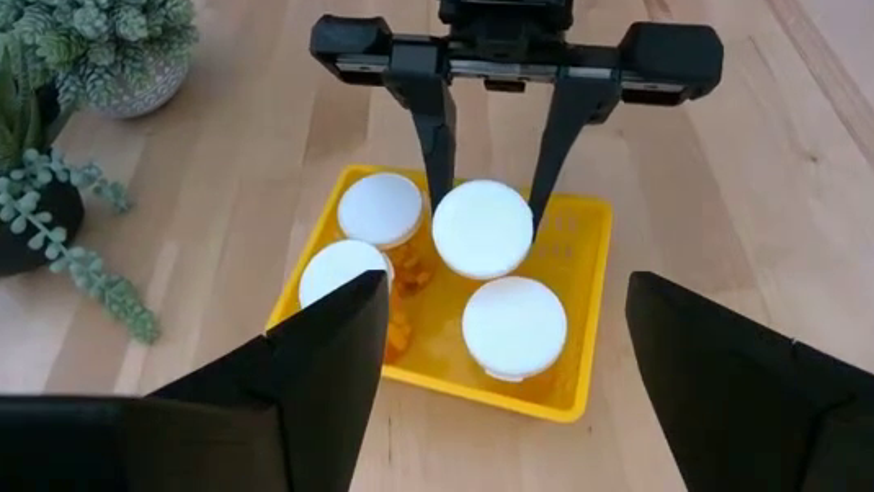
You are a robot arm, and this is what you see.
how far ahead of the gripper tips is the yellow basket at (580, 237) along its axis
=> 16.8 centimetres
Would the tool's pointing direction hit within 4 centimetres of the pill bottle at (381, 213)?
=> no
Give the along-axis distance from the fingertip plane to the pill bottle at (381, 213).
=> 15.5 centimetres
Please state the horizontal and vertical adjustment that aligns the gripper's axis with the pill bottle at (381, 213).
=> 4.4 centimetres left, then 4.2 centimetres down
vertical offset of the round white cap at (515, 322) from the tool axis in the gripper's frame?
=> 7.0 centimetres down
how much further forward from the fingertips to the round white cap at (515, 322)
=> 9.9 centimetres
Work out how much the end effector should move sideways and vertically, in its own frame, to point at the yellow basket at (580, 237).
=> 6.2 centimetres right, then 6.1 centimetres down
